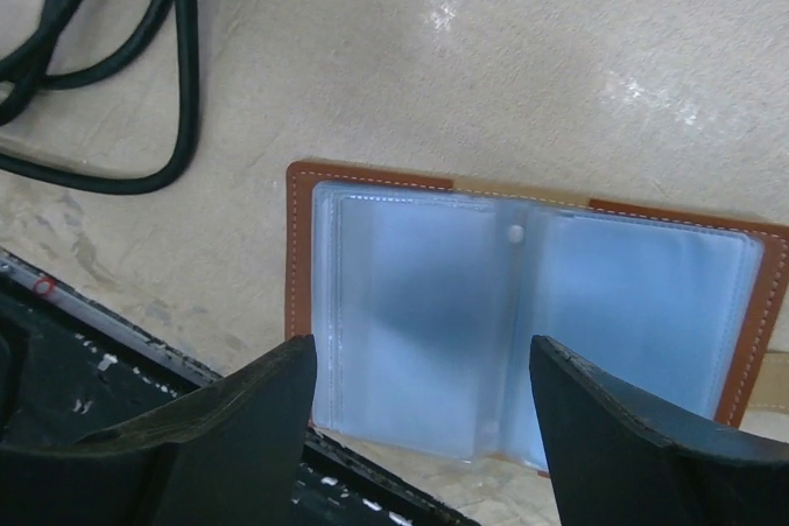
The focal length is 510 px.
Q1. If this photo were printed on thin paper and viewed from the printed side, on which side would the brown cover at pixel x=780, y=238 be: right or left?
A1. right

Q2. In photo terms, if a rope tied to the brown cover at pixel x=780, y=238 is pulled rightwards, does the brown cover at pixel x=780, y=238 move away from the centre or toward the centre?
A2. away from the centre

